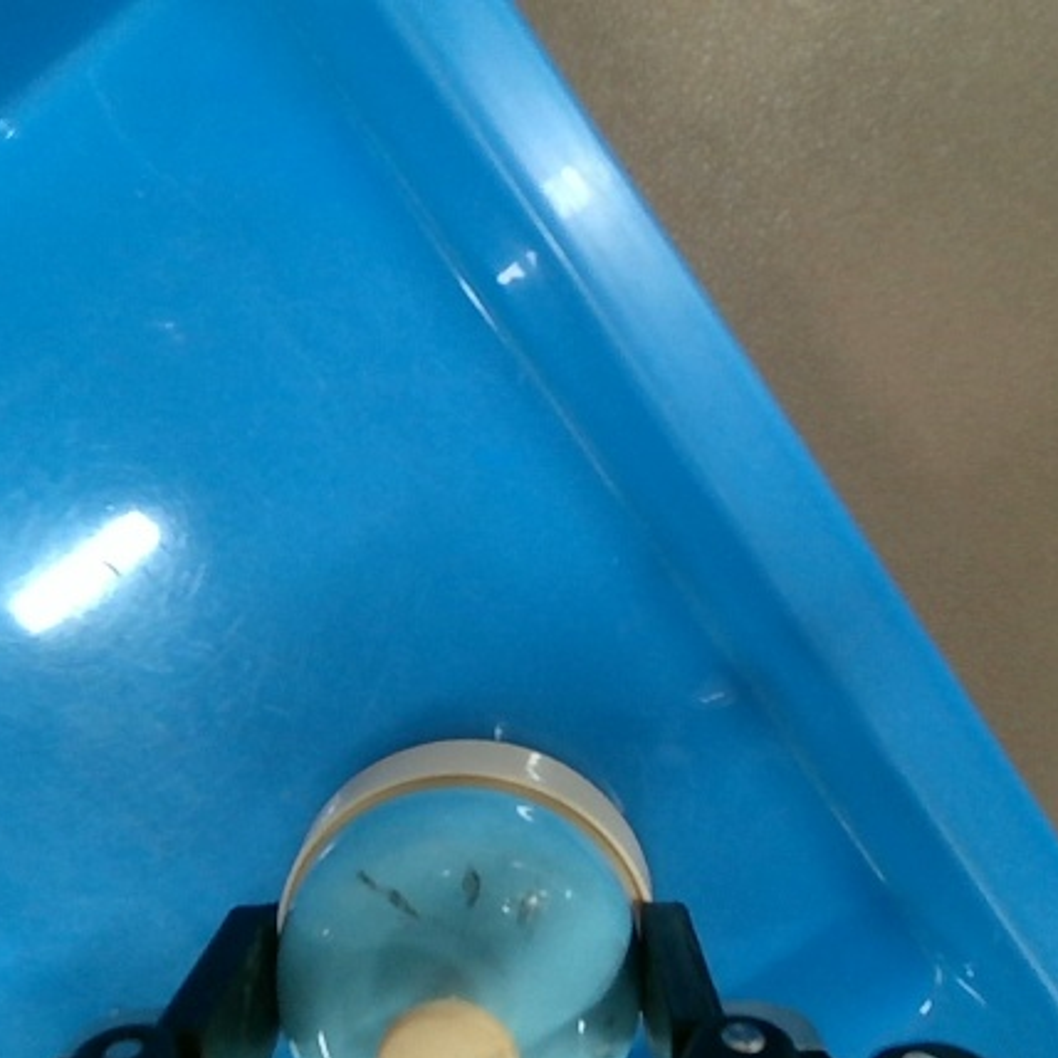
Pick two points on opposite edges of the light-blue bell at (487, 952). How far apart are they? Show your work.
Actual size: about 5.3 cm
Opposite edges: (278, 934), (635, 966)
Size in the image = sqrt((635 - 278)^2 + (966 - 934)^2) = 358 px
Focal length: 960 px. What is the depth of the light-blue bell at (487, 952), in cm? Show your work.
Depth = focal length * actual size / size in the image = 960 * 5.3 / 358 = 14.2 cm
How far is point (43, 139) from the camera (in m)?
0.146
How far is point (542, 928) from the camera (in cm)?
13.5
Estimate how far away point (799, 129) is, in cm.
14.8
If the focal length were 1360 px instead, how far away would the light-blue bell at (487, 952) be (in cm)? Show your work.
Depth = focal length * actual size / size in the image = 1360 * 5.3 / 358 = 20.1 cm
